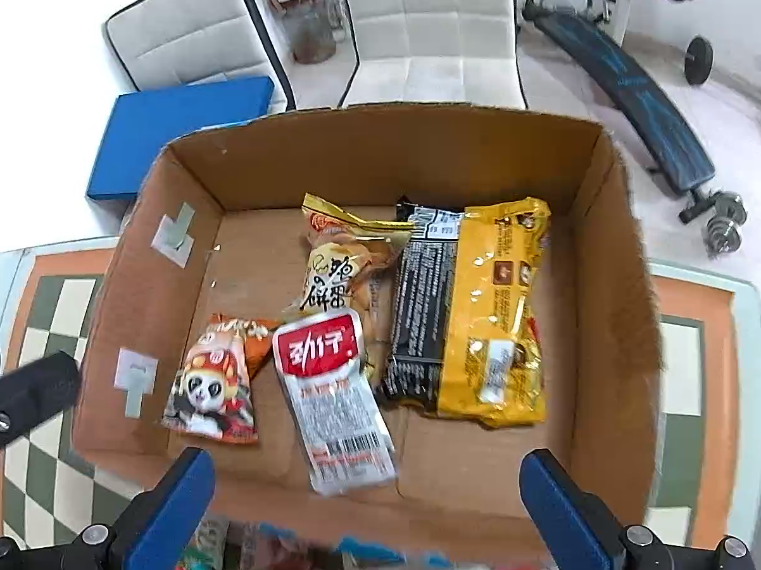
Counting pixel rows from the top of the image, which of the red-and-white sachet at (334,400) or the biscuit pack at (337,266) has the lower row index?

the biscuit pack

To push the panda packet at (217,388) toward the black pack at (420,304), which side of the panda packet at (217,388) does my hand go on, right or left, from the camera's view?

left

After a quarter turn clockwise of the image, which of the red-and-white sachet at (334,400) or the black pack at (420,304) lies closer to the right edge?

the black pack

